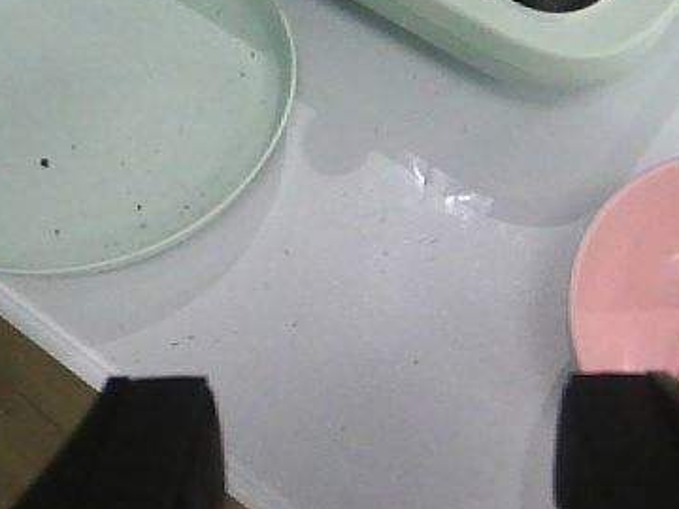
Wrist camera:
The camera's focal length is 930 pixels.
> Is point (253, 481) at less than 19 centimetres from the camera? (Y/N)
N
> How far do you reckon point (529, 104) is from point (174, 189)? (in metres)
It comes to 0.159 metres.
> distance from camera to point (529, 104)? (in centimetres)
It's 40.6 centimetres away.
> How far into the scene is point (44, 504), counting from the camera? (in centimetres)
It's about 8.9 centimetres away.
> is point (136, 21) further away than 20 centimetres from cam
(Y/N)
Y
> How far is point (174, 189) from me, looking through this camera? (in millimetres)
Somewhere near 380 millimetres.
